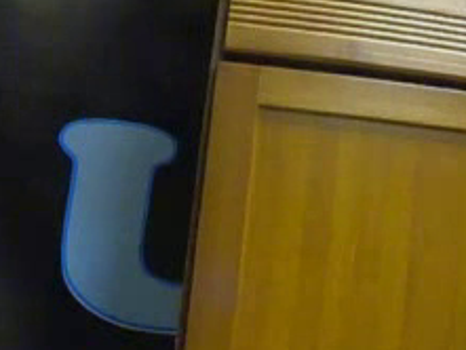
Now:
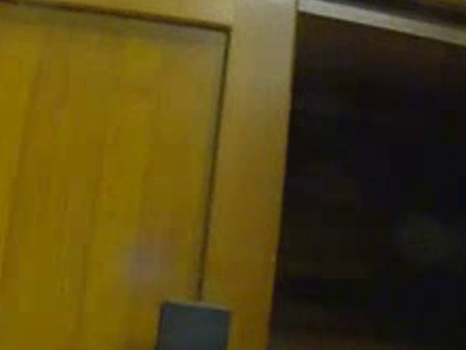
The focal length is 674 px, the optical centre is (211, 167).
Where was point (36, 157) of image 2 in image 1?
[425, 227]
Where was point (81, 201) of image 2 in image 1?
[452, 253]
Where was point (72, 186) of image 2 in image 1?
[446, 244]
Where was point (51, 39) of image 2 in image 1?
[426, 149]
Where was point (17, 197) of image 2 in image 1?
[415, 253]
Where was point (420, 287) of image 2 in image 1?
out of view
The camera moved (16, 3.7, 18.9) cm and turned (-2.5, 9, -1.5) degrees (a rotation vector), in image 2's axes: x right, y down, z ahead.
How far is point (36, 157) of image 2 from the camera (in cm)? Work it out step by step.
Match in image 1: (425, 227)
Lens distortion: too large to triangulate
Depth by eye ≈ 30.5 cm
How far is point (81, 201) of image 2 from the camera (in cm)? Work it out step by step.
Match in image 1: (452, 253)
Lens distortion: too large to triangulate
Depth by eye ≈ 30.6 cm
